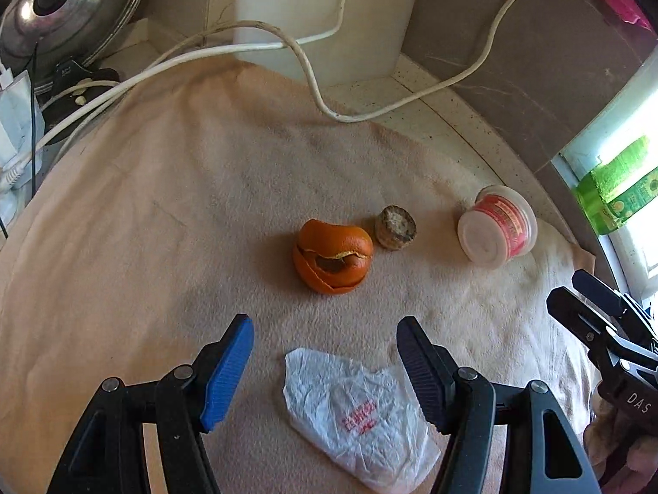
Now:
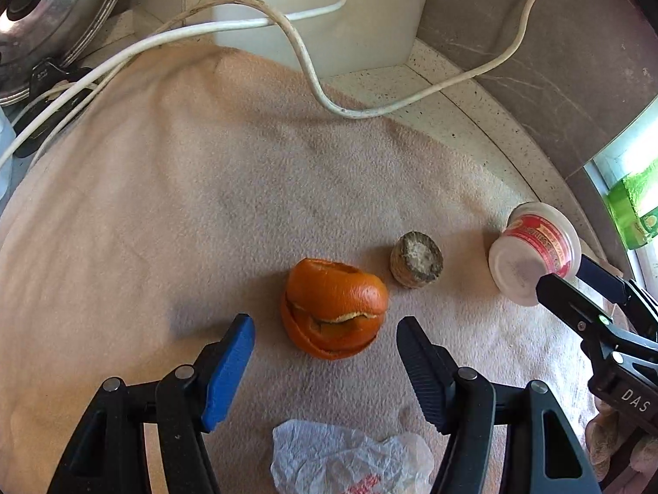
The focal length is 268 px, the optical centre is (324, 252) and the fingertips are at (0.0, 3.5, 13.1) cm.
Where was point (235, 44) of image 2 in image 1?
[252, 60]
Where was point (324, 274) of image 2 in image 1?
[326, 225]
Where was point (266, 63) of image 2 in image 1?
[277, 76]
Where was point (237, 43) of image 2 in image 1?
[254, 59]
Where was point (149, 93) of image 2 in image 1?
[177, 95]
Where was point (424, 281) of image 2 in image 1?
[401, 242]
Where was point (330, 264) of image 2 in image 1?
[329, 224]
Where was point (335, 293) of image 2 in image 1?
[335, 237]
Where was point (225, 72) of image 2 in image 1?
[244, 82]
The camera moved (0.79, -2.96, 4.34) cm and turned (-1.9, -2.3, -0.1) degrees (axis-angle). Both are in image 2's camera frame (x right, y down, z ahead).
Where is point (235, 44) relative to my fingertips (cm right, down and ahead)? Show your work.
In image 1: (252, 60)
Lens distortion: too large to triangulate
Depth ≈ 14.3 cm
Right of the camera ≈ -6.5 cm
Down from the camera ≈ -15.1 cm
Offset = (right, down, depth) − fingertips = (-6.5, -15.1, 14.3) − (0.0, 3.5, 13.1) = (-6.5, -18.6, 1.2) cm
Would closing now pinch that exact spot? no
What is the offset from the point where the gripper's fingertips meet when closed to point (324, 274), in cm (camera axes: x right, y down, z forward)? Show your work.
In image 1: (326, 225)
Lens distortion: small
Without the rotation = (326, 225) rotated by (1.9, 2.3, 0.1) degrees = (337, 216)
Disparity in y = 216 − 274 = -58 px
Pixels from centre = 216 − 252 = -36 px
Depth = (focal length × move down − pixels from centre × move ahead) ÷ disparity = (268 × (-2.96) − (-36) × 4.34) ÷ (-58) = (-793.28 − (-156.24)) ÷ (-58) = -637.04 ÷ (-58) = 11.0 cm
Right of the camera = (x − centre x) × depth ÷ focal length = (324 − 324) × 11.0 ÷ 268 = 0.0 cm
Down from the camera = (y − centre y) × depth ÷ focal length = (274 − 252) × 11.0 ÷ 268 = 0.9 cm
Offset = (right, down, depth) − fingertips = (0.0, 0.9, 11.0) − (0.0, 3.5, 13.1) = (0.0, -2.6, -2.1) cm
Would closing now pinch that exact spot? no
